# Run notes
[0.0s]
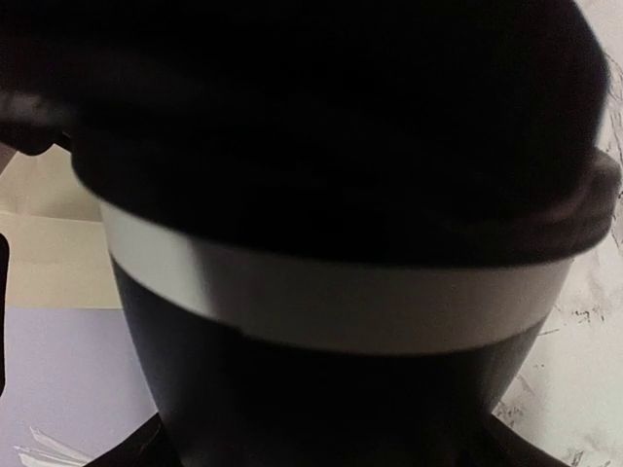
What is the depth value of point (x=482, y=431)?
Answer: ~6.6 cm
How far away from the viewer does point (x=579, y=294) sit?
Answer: ~10.2 cm
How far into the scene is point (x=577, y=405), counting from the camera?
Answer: ~9.5 cm
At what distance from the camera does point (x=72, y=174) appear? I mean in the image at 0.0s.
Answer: ~23.6 cm
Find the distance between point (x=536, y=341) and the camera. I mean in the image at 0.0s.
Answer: ~11.3 cm
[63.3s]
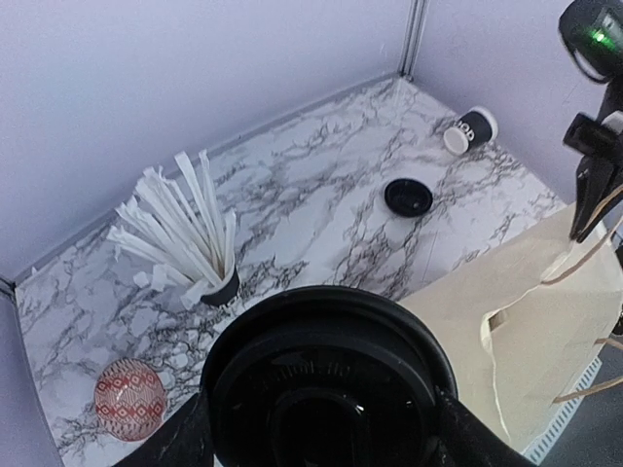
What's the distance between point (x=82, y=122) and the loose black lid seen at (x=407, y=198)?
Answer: ~61.3 cm
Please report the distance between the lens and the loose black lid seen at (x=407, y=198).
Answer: ~60.7 cm
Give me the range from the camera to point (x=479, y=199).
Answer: ~62.2 cm
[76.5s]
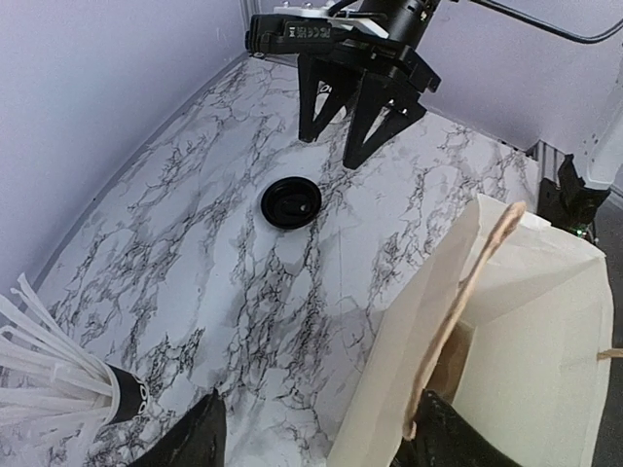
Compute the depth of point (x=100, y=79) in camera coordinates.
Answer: ~43.2 cm
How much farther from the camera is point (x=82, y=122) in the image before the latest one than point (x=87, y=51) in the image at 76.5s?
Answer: 6.3 cm
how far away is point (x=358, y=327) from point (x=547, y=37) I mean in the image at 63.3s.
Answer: ~79.3 cm
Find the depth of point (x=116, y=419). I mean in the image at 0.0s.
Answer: ~46.8 cm
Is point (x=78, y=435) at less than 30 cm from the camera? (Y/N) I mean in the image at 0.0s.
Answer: N
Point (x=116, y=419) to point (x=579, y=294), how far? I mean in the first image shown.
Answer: ~67.6 cm
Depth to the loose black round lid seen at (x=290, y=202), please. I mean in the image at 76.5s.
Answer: ~49.6 cm
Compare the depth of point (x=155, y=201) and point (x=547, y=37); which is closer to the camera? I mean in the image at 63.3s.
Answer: Point (x=155, y=201)
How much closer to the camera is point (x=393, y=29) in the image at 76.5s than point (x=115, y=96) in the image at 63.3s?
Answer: 24.8 cm
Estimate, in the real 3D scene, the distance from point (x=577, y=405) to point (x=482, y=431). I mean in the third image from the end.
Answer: ~7.6 cm
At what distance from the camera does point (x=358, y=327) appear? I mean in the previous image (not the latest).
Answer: ~8.5 cm
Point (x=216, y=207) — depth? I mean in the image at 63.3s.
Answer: ~40.2 cm
